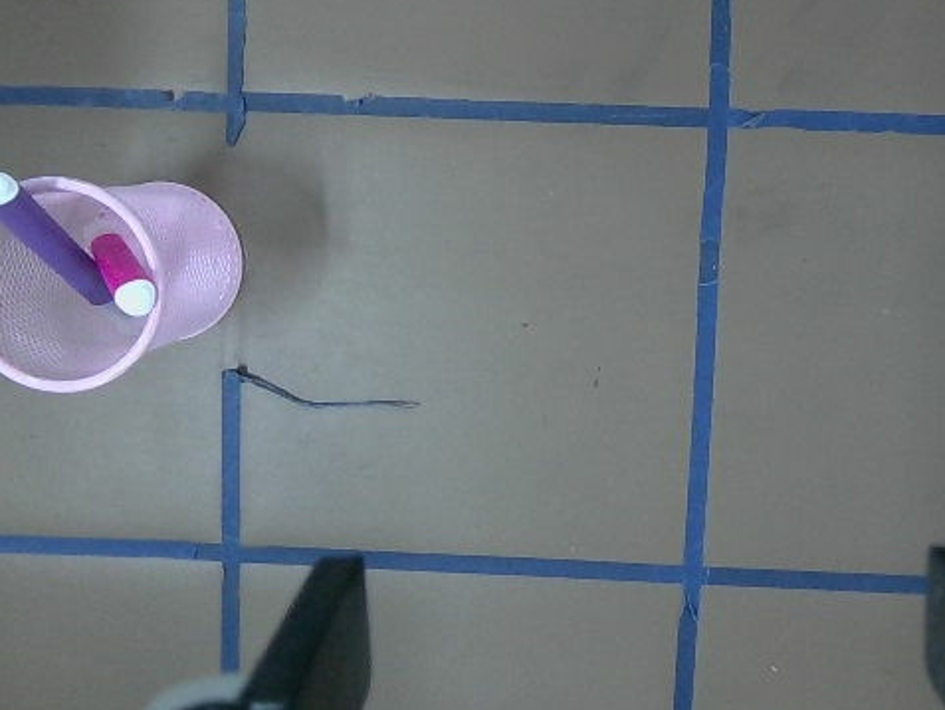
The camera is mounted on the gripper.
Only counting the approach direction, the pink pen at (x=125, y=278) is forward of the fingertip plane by 23.4 cm.
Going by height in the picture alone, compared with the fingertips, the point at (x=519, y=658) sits lower.
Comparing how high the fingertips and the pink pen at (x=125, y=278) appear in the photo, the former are lower.
